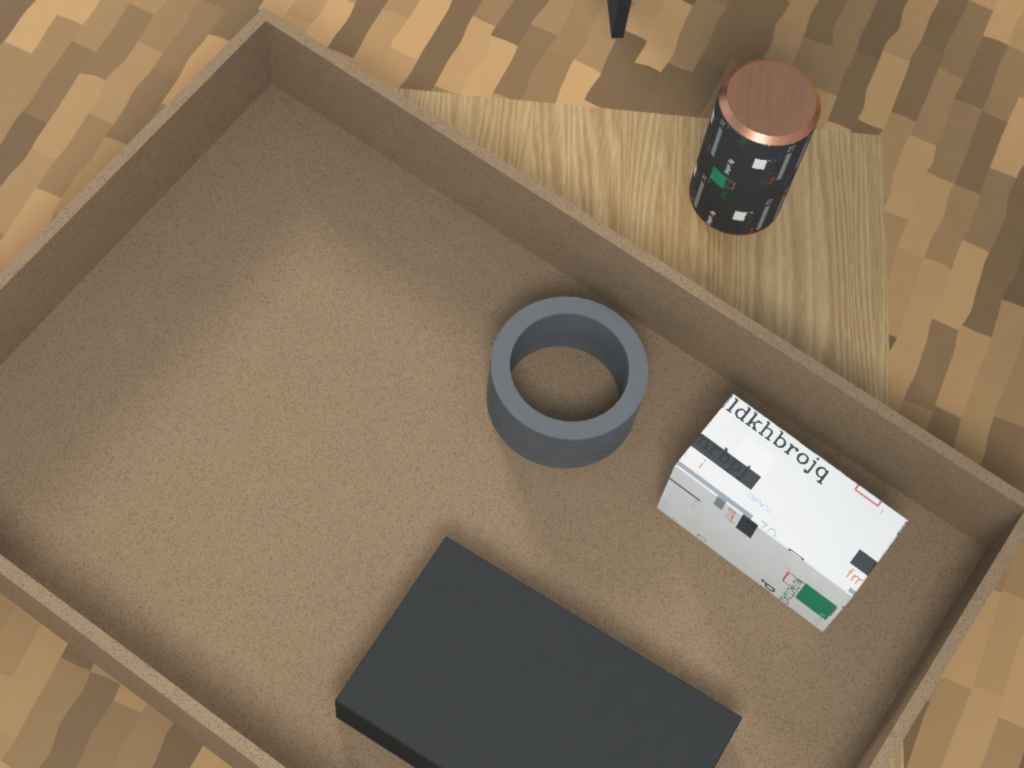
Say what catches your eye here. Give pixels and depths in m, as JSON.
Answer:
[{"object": "can", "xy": [753, 146], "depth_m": 1.054}, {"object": "box", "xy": [519, 683], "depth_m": 0.964}]

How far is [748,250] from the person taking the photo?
115.2 cm

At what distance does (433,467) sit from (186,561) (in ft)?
0.543

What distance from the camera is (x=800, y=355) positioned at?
103.6 cm

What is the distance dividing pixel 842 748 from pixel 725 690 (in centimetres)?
7.8

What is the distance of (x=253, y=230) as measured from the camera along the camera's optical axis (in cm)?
112.6

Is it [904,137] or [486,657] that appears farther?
[904,137]

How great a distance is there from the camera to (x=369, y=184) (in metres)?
1.148

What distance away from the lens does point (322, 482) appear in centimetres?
105.3

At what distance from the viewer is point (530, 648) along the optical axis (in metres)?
0.974

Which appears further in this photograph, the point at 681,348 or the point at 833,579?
the point at 681,348

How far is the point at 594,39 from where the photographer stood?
1.218 m

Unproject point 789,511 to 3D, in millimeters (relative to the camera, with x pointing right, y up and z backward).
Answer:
(166, -76, -989)

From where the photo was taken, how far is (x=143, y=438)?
1057 millimetres

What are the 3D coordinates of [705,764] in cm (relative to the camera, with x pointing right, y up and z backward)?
(11.1, -21.9, -95.2)

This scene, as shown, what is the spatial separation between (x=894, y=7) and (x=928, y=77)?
6.6cm

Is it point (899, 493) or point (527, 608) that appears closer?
point (527, 608)

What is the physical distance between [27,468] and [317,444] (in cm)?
18.2
